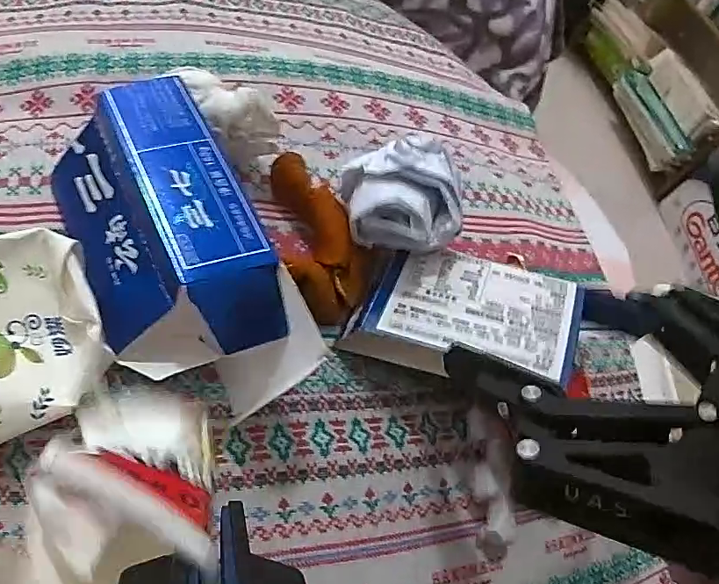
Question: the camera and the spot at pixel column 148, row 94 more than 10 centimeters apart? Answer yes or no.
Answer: Yes

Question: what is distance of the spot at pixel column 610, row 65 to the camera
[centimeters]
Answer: 112.5 centimeters

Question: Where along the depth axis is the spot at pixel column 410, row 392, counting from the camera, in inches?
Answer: 9.8 inches

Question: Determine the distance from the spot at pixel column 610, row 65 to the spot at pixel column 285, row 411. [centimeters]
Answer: 127.3 centimeters

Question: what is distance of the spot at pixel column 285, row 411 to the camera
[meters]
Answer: 0.220 meters

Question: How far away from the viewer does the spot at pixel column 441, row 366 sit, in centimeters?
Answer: 22.5 centimeters

